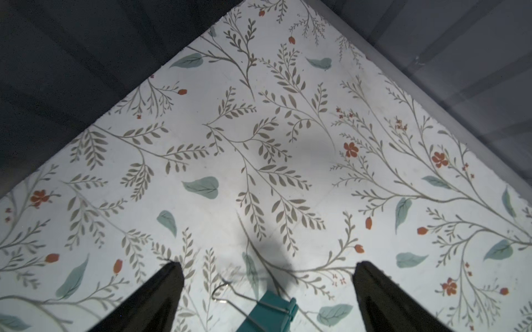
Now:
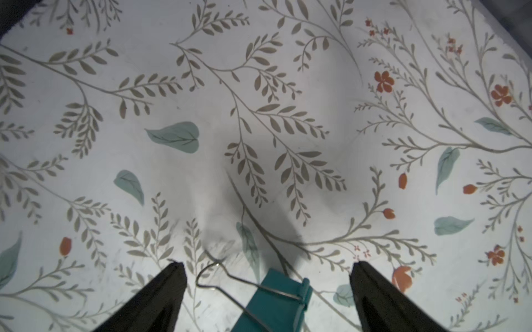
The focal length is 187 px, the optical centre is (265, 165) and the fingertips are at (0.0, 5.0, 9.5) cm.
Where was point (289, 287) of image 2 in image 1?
[280, 303]
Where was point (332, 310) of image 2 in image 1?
[315, 328]
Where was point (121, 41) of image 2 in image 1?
[171, 122]
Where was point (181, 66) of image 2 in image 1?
[209, 139]
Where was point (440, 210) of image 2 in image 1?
[400, 247]
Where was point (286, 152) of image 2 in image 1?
[280, 199]
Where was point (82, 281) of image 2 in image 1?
[126, 294]
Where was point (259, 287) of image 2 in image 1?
[258, 302]
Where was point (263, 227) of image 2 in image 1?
[262, 256]
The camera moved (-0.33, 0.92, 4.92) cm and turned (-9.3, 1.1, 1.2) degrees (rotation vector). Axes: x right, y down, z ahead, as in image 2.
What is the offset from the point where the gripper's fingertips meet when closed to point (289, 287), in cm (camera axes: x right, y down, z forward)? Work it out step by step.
Match in image 1: (280, 303)
Lens distortion: small
Corrected for the turn = (280, 303) rotated by (9.3, -1.1, -1.2) degrees = (277, 260)
Shift in y = 260 - 287 = -27 px
Pixels from centre = 260 - 165 = 95 px
Depth = (focal length × move down - pixels from centre × move ahead) / shift = (187 × 0.92 - 95 × 4.92) / (-27) = (172.04 - 467.4) / (-27) = -295.36 / (-27) = 10.9 cm
Right of the camera ≈ 1.4 cm
Down from the camera ≈ 6.7 cm
Offset = (right, down, depth) - fingertips = (1.4, 6.7, 10.9) - (0.0, 5.0, 9.5) = (1.4, 1.7, 1.4) cm
Is that point where the fingertips would close? no
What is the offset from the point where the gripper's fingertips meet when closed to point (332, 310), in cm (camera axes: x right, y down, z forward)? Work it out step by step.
Match in image 1: (315, 328)
Lens distortion: small
Corrected for the turn = (315, 328) rotated by (9.3, -1.1, -1.2) degrees = (308, 279)
Shift in y = 279 - 310 = -31 px
Pixels from centre = 279 - 165 = 114 px
Depth = (focal length × move down - pixels from centre × move ahead) / shift = (187 × 0.92 - 114 × 4.92) / (-31) = (172.04 - 560.88) / (-31) = -388.84 / (-31) = 12.5 cm
Right of the camera ≈ 4.4 cm
Down from the camera ≈ 9.1 cm
Offset = (right, down, depth) - fingertips = (4.4, 9.1, 12.5) - (0.0, 5.0, 9.5) = (4.4, 4.1, 3.0) cm
Is that point where the fingertips would close? no
